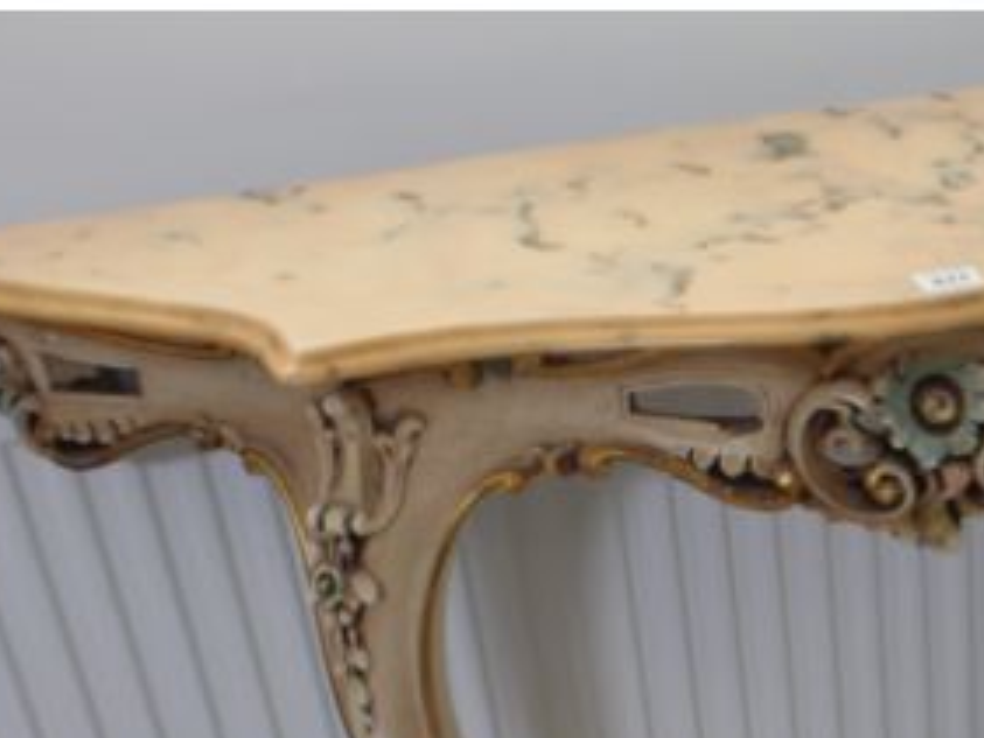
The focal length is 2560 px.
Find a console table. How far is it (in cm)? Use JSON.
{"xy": [765, 400], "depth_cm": 179.2}
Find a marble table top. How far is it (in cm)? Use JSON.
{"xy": [733, 222], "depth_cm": 188.0}
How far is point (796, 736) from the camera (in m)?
2.399
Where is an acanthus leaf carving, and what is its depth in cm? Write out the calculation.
Position in the image: (351, 526)
Opposite edges: (355, 722), (362, 389)
Apparent size = √((362 − 355)² + (722 − 389)²) = 333 px
Physical size ≈ 23.8 cm
Depth = focal length × physical size ÷ apparent size = 2560 × 23.8 ÷ 333 = 183.0 cm
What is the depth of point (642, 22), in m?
2.150
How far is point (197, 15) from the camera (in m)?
2.069
